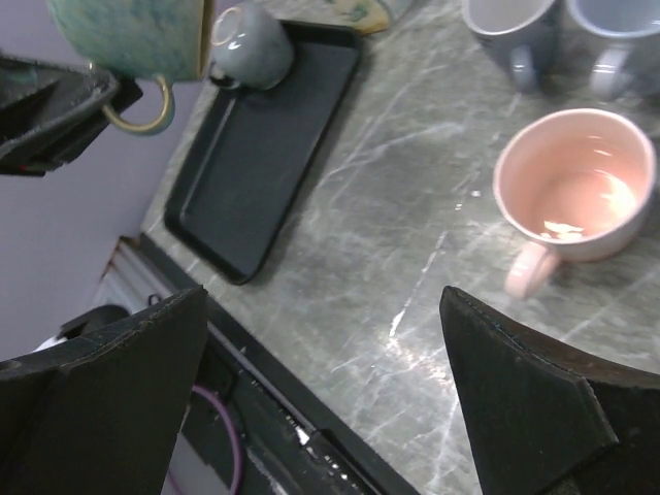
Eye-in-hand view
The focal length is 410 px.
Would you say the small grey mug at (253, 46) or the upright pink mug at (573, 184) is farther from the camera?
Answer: The small grey mug.
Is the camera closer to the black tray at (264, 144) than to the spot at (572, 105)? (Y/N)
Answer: N.
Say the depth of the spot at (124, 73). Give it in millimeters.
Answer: ~254 mm.
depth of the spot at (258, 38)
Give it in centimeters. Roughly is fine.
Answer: ~50 cm.
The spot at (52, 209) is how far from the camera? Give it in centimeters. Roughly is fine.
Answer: ~63 cm.
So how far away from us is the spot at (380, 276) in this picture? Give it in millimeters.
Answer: ~412 mm.
